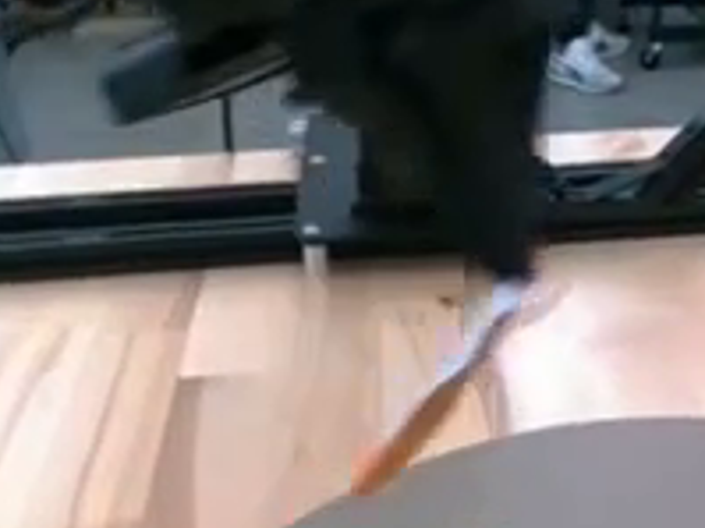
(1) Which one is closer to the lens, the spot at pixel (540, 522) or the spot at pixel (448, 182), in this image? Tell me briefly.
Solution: The spot at pixel (448, 182) is closer.
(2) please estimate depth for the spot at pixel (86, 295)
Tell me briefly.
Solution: I'd say 638 millimeters.
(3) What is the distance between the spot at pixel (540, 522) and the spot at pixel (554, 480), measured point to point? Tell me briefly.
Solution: My estimate is 29 millimeters.
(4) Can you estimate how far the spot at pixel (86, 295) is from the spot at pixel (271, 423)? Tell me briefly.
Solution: 175 millimeters
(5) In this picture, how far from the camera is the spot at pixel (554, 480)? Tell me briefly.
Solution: About 441 millimeters.
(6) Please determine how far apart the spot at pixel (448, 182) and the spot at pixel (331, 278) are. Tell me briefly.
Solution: The distance is about 321 millimeters.
